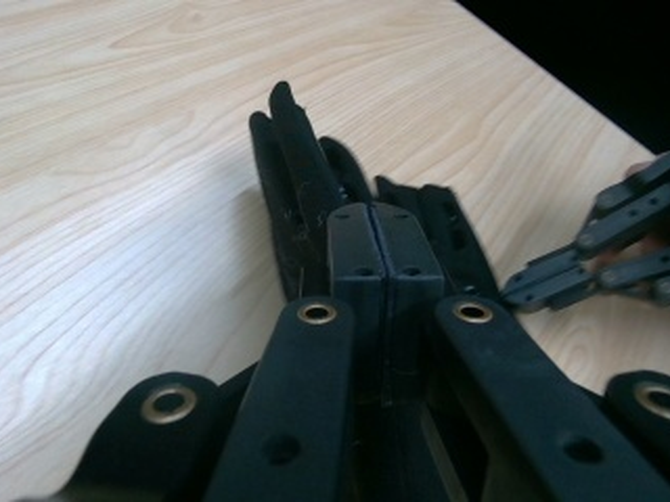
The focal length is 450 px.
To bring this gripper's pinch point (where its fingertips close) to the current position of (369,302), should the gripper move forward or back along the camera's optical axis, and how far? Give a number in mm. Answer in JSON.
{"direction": "back", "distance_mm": 28}

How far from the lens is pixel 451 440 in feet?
0.25

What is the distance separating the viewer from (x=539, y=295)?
216mm

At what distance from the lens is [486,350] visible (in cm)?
6.7

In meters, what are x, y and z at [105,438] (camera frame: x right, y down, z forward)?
(-0.028, 0.023, 0.055)

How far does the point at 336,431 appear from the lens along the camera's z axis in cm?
5.3

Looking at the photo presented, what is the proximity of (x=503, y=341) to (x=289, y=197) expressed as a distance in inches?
4.75

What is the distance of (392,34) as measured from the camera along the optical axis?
1.189 feet

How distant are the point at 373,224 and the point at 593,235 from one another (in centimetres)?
16.6

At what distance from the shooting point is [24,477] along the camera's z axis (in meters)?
0.14

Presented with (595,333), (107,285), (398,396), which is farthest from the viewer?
(595,333)

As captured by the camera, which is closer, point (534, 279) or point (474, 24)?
point (534, 279)

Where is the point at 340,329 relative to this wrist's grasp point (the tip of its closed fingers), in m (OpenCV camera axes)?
(-0.010, 0.006, -0.040)

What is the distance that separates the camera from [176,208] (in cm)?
21.1

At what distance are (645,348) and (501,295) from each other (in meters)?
0.11

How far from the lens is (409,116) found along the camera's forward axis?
30.9cm

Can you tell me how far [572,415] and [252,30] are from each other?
1.035ft

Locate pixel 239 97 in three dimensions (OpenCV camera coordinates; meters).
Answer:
(-0.056, -0.090, 0.265)

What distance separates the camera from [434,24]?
396 millimetres

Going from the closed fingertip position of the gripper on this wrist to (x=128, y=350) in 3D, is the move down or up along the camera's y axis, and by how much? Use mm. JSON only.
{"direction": "down", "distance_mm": 31}

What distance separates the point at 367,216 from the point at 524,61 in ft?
1.26

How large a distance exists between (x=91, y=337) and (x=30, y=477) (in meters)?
0.05

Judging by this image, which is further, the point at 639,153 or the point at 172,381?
the point at 639,153

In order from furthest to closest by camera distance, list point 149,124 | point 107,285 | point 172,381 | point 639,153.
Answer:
point 639,153
point 149,124
point 107,285
point 172,381

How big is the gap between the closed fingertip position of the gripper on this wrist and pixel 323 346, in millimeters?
47

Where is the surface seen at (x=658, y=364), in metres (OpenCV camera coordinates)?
(0.184, 0.065, 0.256)

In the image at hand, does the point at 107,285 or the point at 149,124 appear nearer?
the point at 107,285
